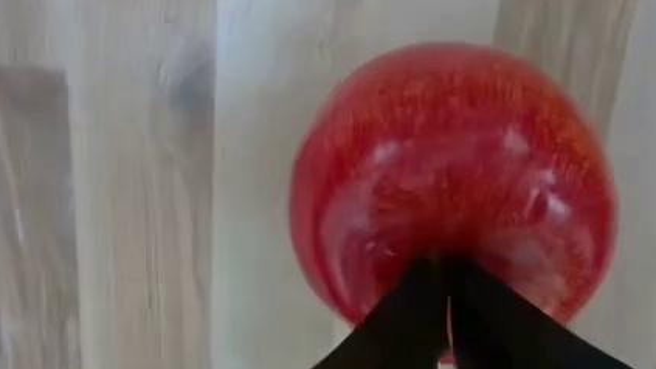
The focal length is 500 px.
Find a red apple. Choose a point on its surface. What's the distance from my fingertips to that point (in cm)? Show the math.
Where the fingertips would meet: at (442, 283), depth ≈ 11.0 cm
Red apple: at (450, 166), depth ≈ 10.2 cm
Ahead = object depth - fingertip depth = 10.2 - 11.0 = -0.8 cm
Right of the fingertips ≈ 0.1 cm
Down from the fingertips ≈ -2.5 cm
Straight-line distance = √(ahead² + right² + down²) = √((-0.8)² + 0.1² + (-2.5)²) = 2.6 cm
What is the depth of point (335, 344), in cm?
18.7
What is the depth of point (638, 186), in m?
0.185
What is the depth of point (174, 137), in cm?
16.0
